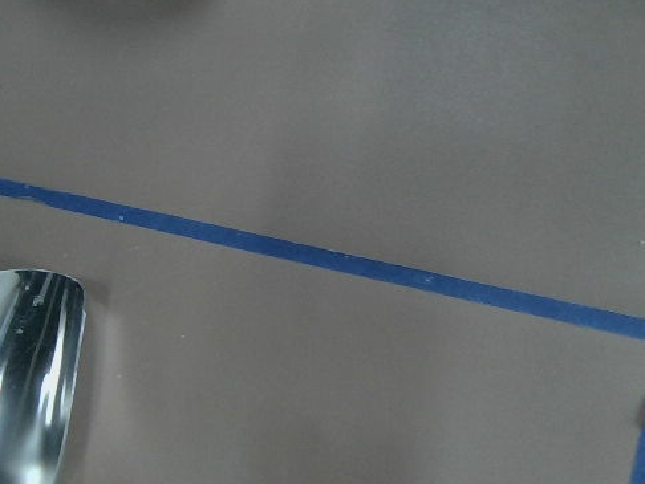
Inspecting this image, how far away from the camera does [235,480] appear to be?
12.45 inches

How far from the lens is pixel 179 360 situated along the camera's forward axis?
0.326 m

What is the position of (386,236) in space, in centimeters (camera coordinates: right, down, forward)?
(3.3, -0.3, 31.9)

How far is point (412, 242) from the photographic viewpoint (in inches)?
12.46

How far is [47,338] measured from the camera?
0.316m

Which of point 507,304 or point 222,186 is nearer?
point 507,304

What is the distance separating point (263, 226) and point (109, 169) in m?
0.094

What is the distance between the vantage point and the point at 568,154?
0.311 metres

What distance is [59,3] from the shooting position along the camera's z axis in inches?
14.03

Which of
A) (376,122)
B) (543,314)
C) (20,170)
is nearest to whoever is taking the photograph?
(543,314)

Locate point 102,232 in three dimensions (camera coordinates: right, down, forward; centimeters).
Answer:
(-12.2, -0.5, 33.9)

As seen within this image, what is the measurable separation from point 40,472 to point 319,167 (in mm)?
216

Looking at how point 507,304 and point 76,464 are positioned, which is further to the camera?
point 76,464

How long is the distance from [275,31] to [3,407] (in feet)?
0.799

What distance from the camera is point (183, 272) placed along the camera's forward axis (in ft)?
1.085

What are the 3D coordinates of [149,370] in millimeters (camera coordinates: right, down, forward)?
(-94, 70, 328)

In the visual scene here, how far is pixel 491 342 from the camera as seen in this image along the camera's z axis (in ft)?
1.006

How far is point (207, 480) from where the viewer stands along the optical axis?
31.8 cm

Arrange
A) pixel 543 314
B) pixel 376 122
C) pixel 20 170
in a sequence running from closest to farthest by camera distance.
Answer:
1. pixel 543 314
2. pixel 376 122
3. pixel 20 170

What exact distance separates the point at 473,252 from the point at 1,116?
0.906ft

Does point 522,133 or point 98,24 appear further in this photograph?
point 98,24

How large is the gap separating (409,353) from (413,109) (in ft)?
0.414

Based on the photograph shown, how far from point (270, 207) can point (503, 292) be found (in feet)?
0.420
